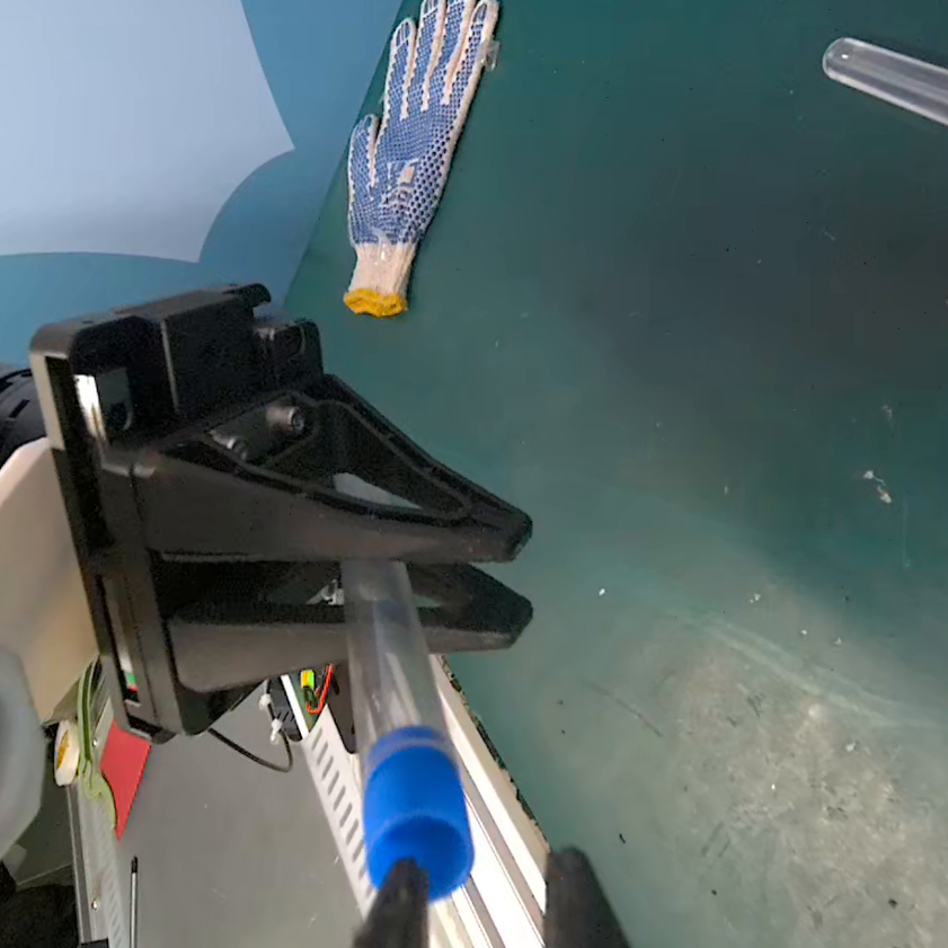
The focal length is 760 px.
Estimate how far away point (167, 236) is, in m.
0.660
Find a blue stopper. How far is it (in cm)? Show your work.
Location: (412, 794)
Edge pixels: (365, 820), (465, 807)
Apparent size = √((465 − 365)² + (820 − 807)²) = 101 px
Real size ≈ 1.3 cm
Depth = focal length × real size ÷ apparent size = 760 × 1.3 ÷ 101 = 9.8 cm
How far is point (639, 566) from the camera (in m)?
0.324
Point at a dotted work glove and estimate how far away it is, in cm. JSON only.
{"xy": [434, 71], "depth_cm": 51.8}
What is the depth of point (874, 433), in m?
0.259
